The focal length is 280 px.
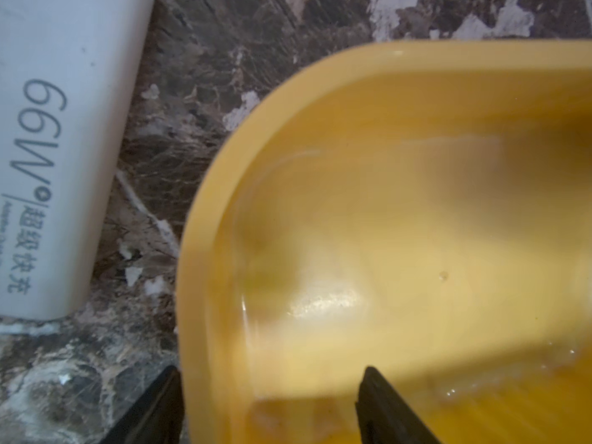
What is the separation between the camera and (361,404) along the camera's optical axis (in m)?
0.096

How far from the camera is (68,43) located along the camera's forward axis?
7.1cm

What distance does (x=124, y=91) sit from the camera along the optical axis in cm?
8.5

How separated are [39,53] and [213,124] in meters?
0.054

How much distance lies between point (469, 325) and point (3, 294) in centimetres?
20.2

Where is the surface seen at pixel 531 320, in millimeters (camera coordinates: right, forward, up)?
(134, 175, -53)

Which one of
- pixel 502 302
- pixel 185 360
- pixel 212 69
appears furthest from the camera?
pixel 502 302

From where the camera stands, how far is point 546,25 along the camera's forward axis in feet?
0.489

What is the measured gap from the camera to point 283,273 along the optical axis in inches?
5.00

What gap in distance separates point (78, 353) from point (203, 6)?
0.453 feet

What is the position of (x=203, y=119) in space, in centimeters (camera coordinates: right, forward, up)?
(-3.7, 10.9, 3.8)

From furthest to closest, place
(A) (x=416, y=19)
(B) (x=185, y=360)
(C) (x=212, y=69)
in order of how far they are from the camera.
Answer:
(A) (x=416, y=19) → (C) (x=212, y=69) → (B) (x=185, y=360)

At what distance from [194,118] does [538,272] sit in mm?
197

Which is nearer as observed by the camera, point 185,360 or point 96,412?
point 185,360

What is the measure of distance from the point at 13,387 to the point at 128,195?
88 mm

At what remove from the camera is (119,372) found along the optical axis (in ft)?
0.381

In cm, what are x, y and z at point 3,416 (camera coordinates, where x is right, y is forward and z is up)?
(-11.9, 10.5, -7.4)

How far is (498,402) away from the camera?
16.4 cm

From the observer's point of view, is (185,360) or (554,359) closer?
(185,360)

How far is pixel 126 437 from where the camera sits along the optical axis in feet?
0.202

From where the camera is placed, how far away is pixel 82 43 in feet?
0.235

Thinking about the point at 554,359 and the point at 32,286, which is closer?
the point at 32,286

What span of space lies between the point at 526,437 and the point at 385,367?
0.239 feet
